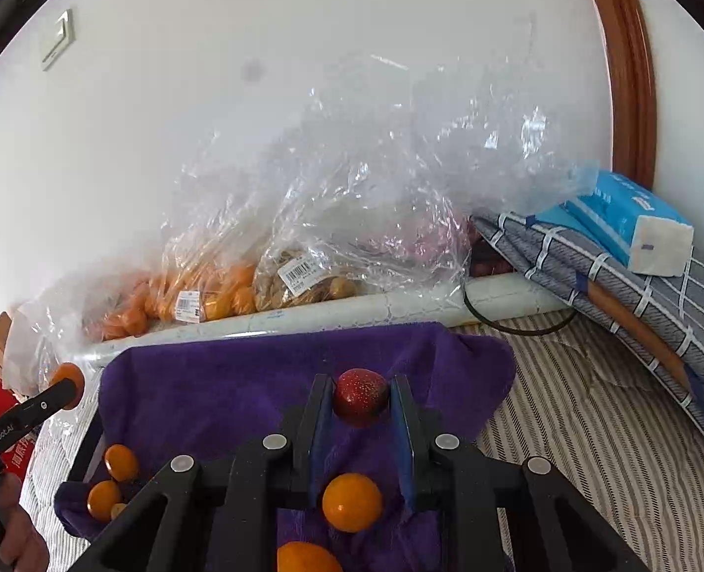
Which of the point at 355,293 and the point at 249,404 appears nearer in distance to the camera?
the point at 249,404

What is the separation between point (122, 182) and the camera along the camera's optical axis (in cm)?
33.0

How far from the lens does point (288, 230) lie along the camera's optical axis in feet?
0.98

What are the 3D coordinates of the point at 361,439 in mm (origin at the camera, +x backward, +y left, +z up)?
(-169, -5, -93)

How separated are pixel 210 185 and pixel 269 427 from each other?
0.928 ft

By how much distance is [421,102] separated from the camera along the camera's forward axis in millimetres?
178

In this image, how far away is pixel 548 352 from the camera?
198mm

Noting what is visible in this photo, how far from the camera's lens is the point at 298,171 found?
303 mm

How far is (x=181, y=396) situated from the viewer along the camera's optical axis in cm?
24.0

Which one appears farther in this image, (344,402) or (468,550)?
(344,402)

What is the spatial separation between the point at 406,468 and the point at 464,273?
16.4 cm

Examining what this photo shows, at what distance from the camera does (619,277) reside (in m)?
0.14

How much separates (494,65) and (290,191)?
292 mm

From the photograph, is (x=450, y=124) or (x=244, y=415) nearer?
(x=450, y=124)

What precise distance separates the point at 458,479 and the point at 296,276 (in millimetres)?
250

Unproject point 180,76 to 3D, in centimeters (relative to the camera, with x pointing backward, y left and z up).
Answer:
(-26.4, 21.0, 26.0)

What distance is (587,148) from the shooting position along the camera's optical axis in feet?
1.03
